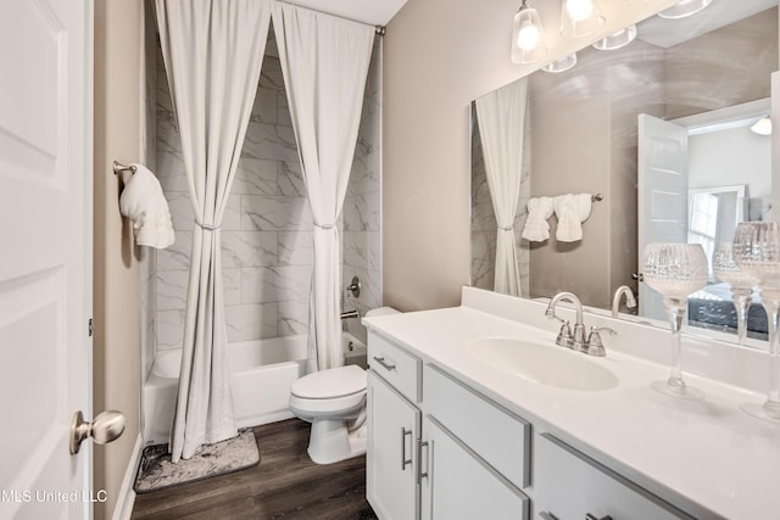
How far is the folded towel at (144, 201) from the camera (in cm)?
153.3
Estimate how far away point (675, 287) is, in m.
0.871
